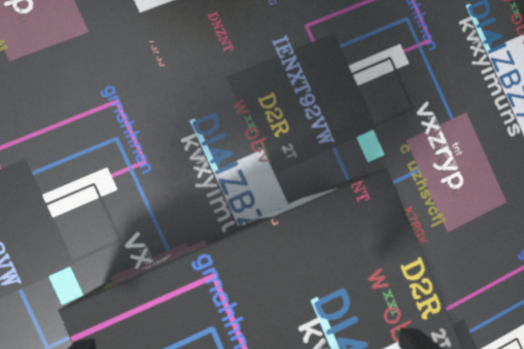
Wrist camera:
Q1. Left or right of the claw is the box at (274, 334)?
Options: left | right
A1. right

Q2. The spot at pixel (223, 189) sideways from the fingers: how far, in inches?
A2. left 0.4 in

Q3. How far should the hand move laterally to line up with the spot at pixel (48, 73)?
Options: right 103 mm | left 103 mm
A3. left 103 mm

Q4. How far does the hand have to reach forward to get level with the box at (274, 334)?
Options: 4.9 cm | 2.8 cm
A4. 2.8 cm

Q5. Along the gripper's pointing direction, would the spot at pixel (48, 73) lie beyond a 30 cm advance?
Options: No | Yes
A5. No

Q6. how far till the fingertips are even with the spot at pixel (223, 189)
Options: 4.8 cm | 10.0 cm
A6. 10.0 cm

